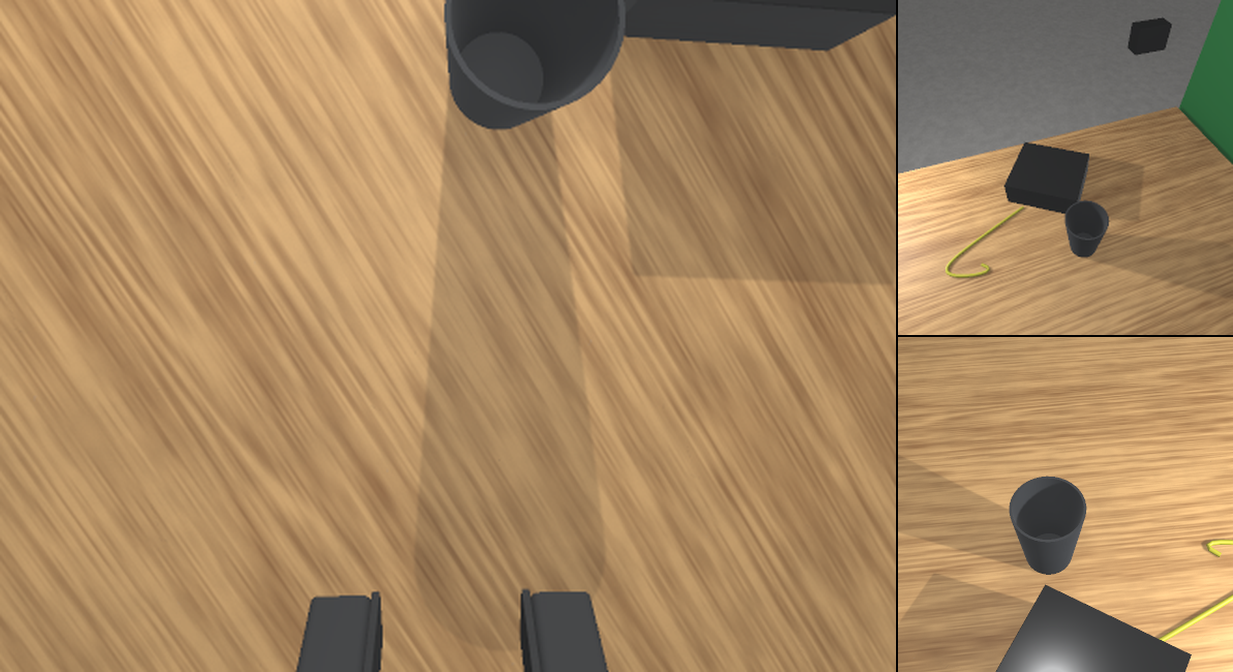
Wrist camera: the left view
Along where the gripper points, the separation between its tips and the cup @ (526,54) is 0.401 metres.
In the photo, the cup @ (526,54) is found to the right of the gripper.
